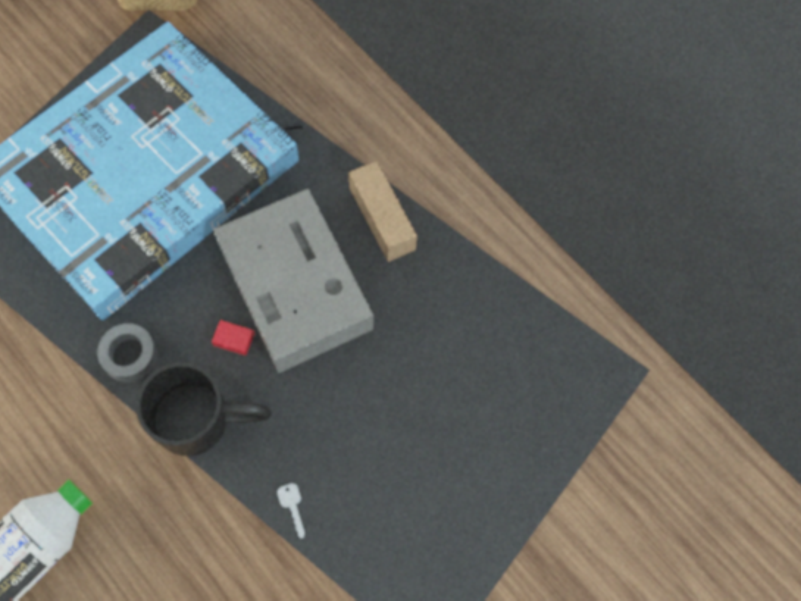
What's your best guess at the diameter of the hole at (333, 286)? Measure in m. 0.017
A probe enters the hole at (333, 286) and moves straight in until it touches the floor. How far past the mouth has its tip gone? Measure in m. 0.009
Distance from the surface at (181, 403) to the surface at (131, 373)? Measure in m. 0.053
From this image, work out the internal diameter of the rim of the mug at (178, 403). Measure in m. 0.066
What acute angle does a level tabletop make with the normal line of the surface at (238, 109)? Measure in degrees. 90
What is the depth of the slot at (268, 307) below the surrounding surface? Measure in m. 0.008
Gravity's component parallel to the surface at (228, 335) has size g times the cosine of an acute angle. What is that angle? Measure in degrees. 90
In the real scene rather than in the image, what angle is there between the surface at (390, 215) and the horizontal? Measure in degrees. 0
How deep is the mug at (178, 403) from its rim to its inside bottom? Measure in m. 0.055
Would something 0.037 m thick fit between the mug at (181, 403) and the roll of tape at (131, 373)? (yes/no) No
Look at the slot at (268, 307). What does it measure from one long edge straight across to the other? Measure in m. 0.014
